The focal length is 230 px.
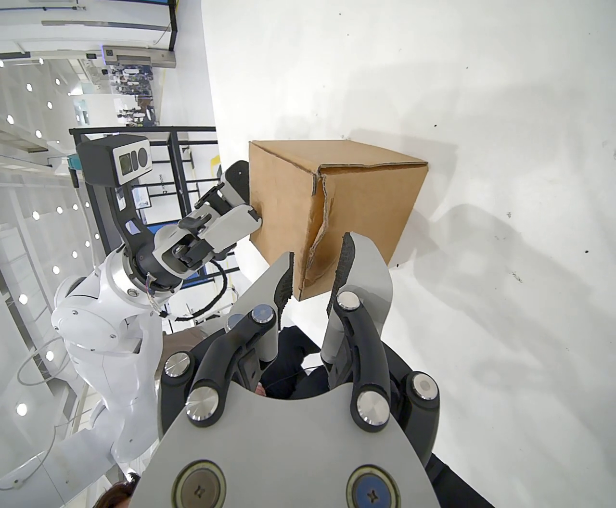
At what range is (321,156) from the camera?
0.120m

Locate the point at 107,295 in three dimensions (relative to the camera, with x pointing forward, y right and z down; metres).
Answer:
(0.235, -0.193, 0.045)

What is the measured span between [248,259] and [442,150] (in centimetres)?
40.2

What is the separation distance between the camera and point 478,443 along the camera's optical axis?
0.457ft

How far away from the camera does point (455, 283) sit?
136mm

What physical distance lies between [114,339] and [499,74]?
389 mm

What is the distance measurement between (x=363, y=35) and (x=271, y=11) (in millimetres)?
159

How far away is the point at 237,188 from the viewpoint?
0.258m

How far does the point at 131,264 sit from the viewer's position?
232 mm

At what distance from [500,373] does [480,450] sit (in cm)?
6.6

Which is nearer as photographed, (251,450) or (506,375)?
(251,450)

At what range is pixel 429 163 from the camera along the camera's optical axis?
0.440 feet

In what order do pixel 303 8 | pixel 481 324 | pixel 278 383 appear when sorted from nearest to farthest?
pixel 481 324
pixel 303 8
pixel 278 383

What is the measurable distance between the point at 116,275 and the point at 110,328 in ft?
0.213

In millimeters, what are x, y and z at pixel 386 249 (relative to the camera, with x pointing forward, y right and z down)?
(163, 66, -1)

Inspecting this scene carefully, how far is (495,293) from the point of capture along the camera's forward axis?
0.385ft

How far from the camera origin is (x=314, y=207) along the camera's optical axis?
4.50 inches

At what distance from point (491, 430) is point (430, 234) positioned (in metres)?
0.129

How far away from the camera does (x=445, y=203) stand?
13.1 cm

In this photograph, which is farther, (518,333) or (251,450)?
(518,333)

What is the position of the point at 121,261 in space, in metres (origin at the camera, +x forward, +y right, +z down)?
(0.233, -0.176, 0.010)

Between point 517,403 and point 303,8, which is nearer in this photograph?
point 517,403

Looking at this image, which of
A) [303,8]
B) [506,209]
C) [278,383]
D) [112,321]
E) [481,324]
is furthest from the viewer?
[278,383]
